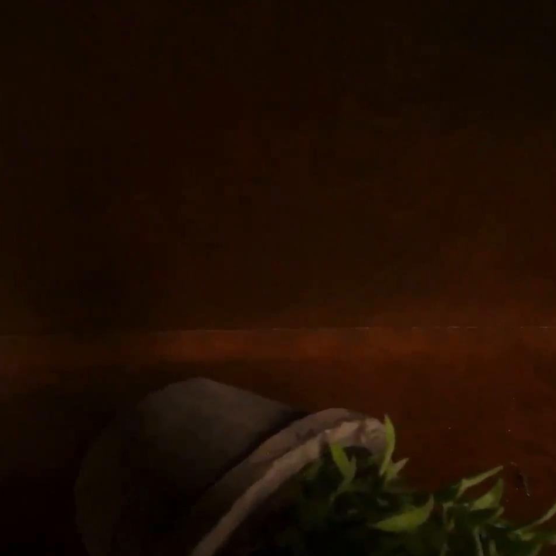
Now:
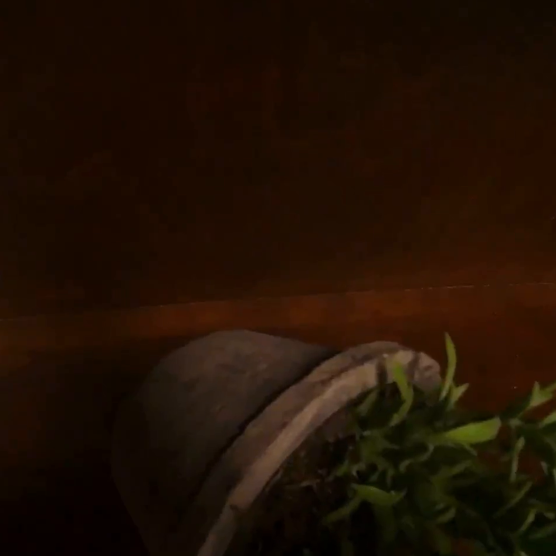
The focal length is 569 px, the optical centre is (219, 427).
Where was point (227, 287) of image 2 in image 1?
[245, 316]
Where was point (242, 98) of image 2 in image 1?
[278, 149]
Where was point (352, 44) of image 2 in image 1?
[387, 105]
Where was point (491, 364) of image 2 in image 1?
[488, 407]
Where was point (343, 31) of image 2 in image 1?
[380, 93]
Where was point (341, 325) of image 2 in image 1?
[350, 359]
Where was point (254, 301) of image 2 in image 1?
[270, 331]
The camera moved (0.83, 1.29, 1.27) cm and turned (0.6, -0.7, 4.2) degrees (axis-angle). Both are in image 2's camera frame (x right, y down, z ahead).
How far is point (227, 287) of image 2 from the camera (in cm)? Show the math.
Same point in image 1: (245, 316)
Lens distortion: small
With the camera's turn undone = (245, 316) rotated by (-0.6, 0.7, -4.2) degrees = (244, 320)
Parallax in y = 320 - 287 = 33 px
Pixels from centre = 320 - 427 = -107 px
Depth = (focal length * move down - pixels from centre * move ahead) / parallax = (569 * 1.29 - (-107) * 1.27) / 33 = (734.01 - (-135.89)) / 33 = 869.9 / 33 = 26.4 cm
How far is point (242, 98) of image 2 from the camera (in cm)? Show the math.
Same point in image 1: (278, 149)
Lens distortion: too large to triangulate
Depth by eye: about 18.4 cm
